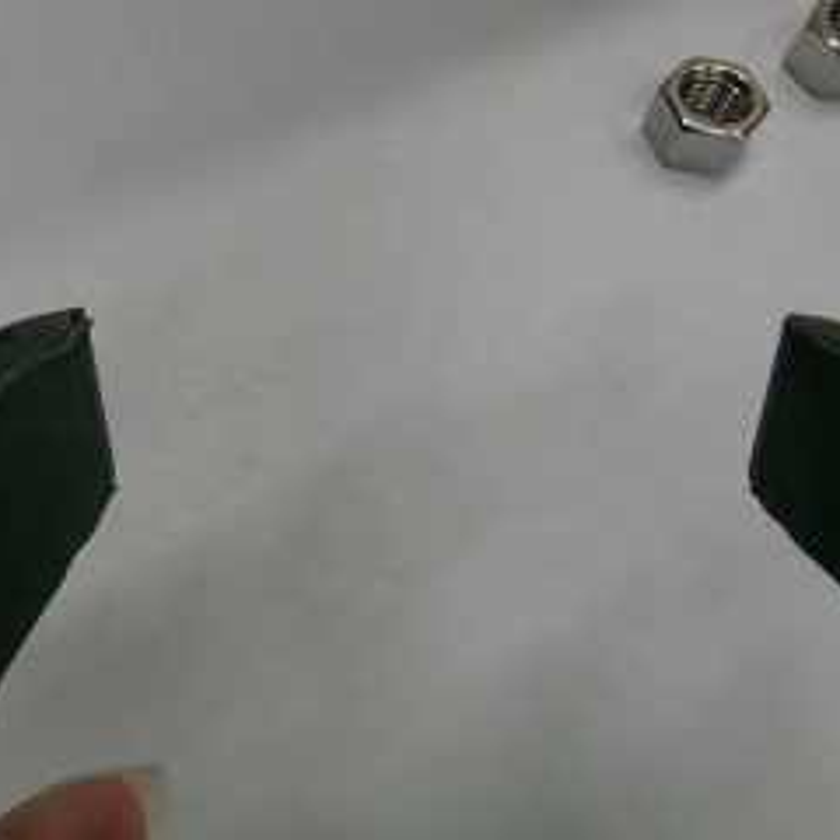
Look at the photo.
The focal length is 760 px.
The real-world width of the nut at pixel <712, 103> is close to 2.1 centimetres.
